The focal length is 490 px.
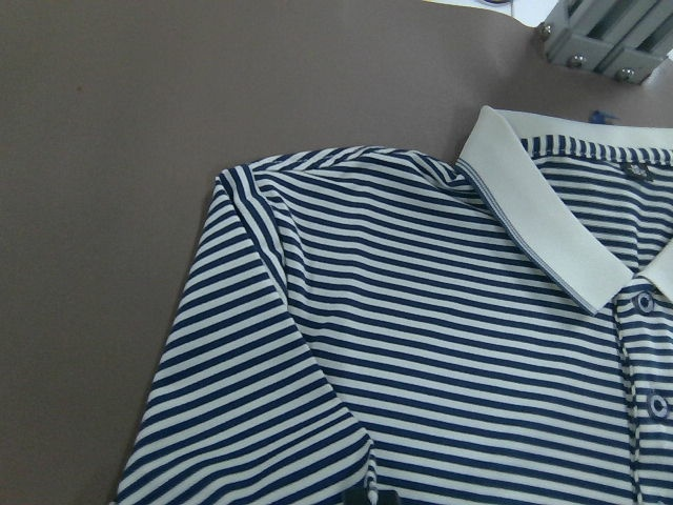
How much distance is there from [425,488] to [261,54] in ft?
0.741

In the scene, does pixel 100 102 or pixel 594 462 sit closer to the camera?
pixel 594 462

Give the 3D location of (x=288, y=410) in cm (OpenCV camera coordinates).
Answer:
(-1.9, 6.1, 19.3)

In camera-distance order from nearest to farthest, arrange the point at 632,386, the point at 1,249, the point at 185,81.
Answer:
1. the point at 1,249
2. the point at 632,386
3. the point at 185,81

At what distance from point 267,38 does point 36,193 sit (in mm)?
142

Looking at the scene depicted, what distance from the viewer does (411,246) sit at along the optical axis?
0.238m

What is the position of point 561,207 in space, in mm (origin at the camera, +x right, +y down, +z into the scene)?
(116, -25, 254)

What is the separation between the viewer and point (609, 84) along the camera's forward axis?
0.991ft

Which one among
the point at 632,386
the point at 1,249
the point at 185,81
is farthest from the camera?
the point at 185,81

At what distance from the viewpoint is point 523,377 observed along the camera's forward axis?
0.222 m

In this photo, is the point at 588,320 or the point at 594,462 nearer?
the point at 594,462

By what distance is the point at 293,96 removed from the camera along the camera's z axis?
0.843ft

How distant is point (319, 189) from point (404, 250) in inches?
1.98

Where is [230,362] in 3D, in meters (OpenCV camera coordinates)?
(-0.043, 0.043, 0.197)

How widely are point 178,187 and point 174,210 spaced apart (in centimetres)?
1.2

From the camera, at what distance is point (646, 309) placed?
24.4 cm

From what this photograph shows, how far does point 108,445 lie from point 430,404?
12.9 cm

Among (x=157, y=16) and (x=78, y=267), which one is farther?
(x=157, y=16)

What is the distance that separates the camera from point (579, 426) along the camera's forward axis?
218mm

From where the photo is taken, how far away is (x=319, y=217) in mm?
232

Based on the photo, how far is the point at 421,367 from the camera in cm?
21.5

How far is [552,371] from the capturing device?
22.6 centimetres

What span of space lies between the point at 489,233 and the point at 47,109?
221 mm
